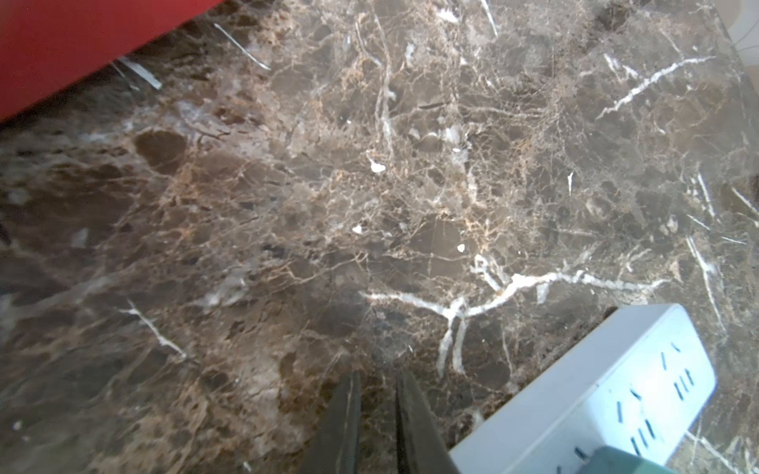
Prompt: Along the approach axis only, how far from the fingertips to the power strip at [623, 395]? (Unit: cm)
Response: 1.0 cm

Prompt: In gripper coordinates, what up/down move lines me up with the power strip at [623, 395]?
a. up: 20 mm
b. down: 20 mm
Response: b

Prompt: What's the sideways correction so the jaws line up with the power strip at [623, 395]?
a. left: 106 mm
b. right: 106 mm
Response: b

